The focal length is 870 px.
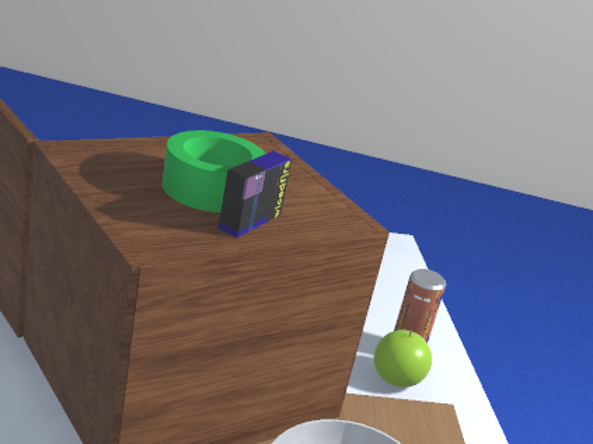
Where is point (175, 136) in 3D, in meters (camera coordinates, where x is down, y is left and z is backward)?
(-0.095, 0.133, -0.991)

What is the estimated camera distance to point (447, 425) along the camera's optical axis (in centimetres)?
113.9

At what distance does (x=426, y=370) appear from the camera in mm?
1169

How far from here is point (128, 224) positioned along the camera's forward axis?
89.4 centimetres

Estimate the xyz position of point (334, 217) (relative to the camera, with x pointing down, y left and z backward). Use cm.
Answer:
(-0.5, -4.4, -99.7)

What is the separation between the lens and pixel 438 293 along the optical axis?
1.198 meters

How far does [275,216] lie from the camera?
967 millimetres

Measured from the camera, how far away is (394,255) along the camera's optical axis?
1540 millimetres

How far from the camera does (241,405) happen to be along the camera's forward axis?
997 mm

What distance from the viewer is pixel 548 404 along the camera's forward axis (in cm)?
256.5

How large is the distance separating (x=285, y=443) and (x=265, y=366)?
89mm

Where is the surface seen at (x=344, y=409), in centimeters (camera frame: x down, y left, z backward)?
(24.7, -6.2, -113.0)

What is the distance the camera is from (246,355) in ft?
3.147
